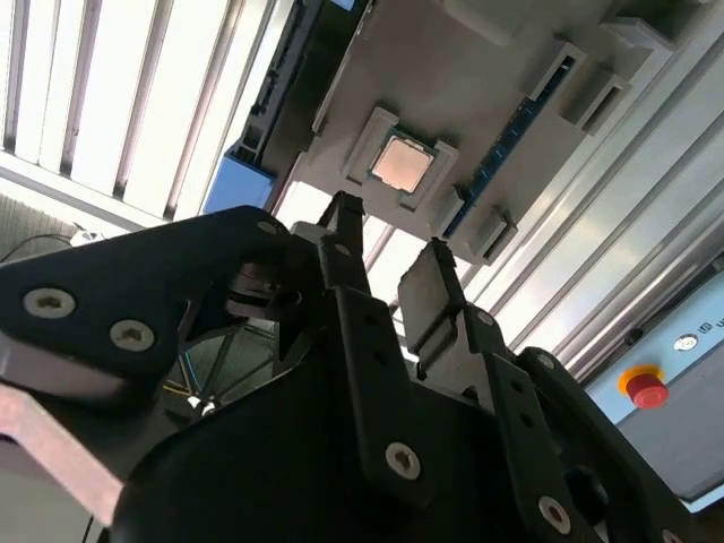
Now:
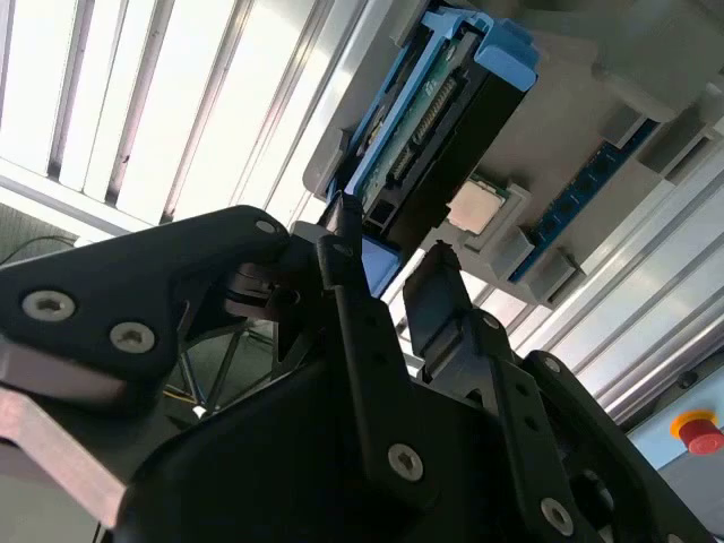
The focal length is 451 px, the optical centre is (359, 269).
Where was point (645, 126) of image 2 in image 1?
[556, 76]
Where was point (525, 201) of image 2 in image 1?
[453, 159]
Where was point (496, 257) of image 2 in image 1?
[431, 215]
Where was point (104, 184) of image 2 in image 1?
[58, 157]
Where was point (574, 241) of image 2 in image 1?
[509, 198]
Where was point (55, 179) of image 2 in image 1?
[12, 152]
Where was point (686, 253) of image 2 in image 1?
[621, 208]
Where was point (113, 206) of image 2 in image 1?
[68, 177]
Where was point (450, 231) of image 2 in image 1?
[385, 190]
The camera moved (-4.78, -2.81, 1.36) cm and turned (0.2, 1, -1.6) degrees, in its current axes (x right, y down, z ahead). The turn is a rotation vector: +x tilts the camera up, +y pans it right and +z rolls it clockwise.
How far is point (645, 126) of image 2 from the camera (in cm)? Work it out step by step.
In image 1: (556, 76)
Lens distortion: small
With the camera's turn undone = (556, 76) rotated by (-0.2, -1, 1.6) degrees = (552, 85)
Shift in x = 552 - 645 = -93 px
Pixels from centre = 552 - 359 = 193 px
Depth = (focal length · move right - pixels from centre · move ahead) / shift = (451 · (-4.78) - 193 · 1.36) / (-93) = (-2155.78 - 262.48) / (-93) = -2418.26 / (-93) = 26.0 cm
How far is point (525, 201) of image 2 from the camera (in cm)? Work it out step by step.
In image 1: (453, 159)
Lens distortion: small
With the camera's turn undone = (453, 159) rotated by (-0.2, -1, 1.6) degrees = (448, 164)
Shift in x = 448 - 525 = -77 px
Pixels from centre = 448 - 359 = 89 px
Depth = (focal length · move right - pixels from centre · move ahead) / shift = (451 · (-4.78) - 89 · 1.36) / (-77) = (-2155.78 - 121.04) / (-77) = -2276.82 / (-77) = 29.6 cm
